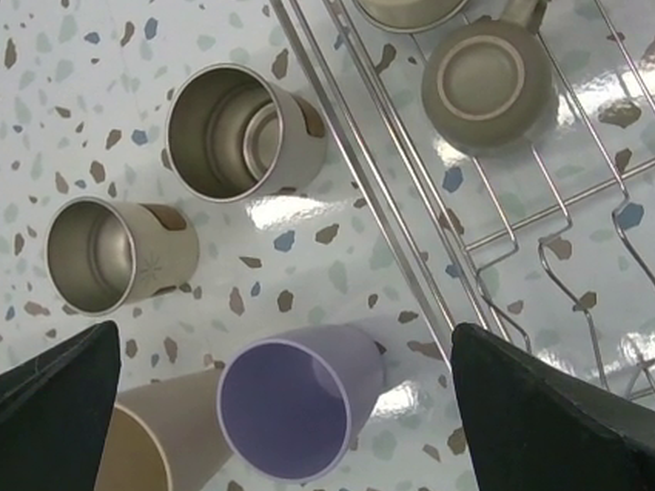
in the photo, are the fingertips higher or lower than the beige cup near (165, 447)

Higher.

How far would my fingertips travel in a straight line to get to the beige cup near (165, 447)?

20.6 cm.

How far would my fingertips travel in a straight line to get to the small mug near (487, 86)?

19.3 cm.

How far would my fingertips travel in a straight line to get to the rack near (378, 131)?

26.8 cm.

